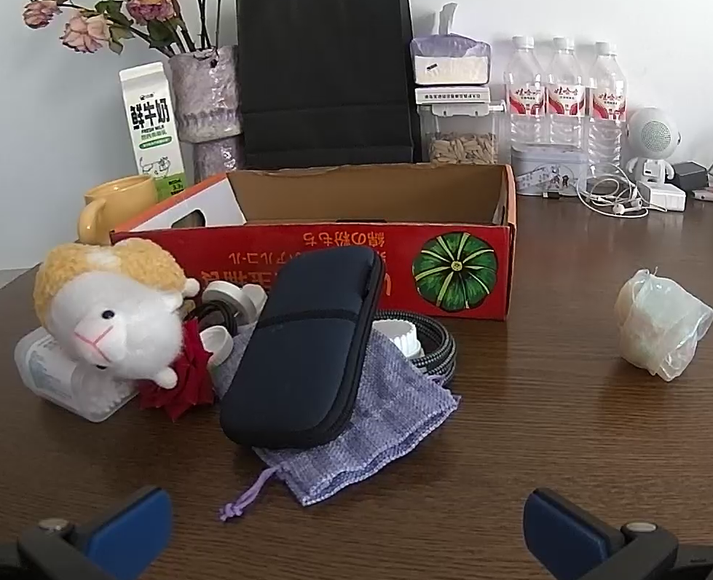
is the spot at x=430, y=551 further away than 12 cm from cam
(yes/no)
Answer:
Yes
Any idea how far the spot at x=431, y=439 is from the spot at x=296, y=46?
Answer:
It comes to 64.7 cm.
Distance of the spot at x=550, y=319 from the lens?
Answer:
37.6 cm or so.
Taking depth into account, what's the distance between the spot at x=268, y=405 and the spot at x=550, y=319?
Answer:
That's roughly 22.3 cm.
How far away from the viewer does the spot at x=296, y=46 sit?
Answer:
It's about 73.3 cm away.
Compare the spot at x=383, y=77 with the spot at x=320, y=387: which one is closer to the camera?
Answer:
It's the spot at x=320, y=387.
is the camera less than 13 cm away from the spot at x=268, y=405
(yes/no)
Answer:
No
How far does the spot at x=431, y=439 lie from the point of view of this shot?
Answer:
About 26.7 cm.
